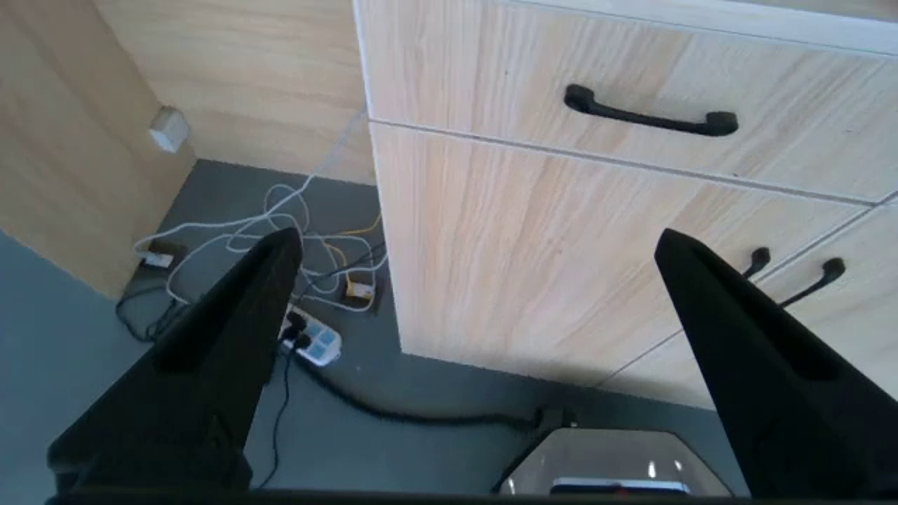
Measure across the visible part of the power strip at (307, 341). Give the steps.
Physical size ≈ 8.2 cm
Opposite edges: (299, 355), (320, 321)
Size in pixels = √((320 - 299)² + (355 - 321)²) = 40 px
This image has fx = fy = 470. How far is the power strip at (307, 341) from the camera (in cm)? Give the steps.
Distance = focal length × physical size / size in pixels = 470 × 8.2 / 40 = 96.3 cm
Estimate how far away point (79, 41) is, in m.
0.850
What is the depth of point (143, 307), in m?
1.041
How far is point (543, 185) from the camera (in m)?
0.444
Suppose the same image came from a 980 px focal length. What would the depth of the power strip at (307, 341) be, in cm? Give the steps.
Distance = focal length × physical size / size in pixels = 980 × 8.2 / 40 = 200.9 cm
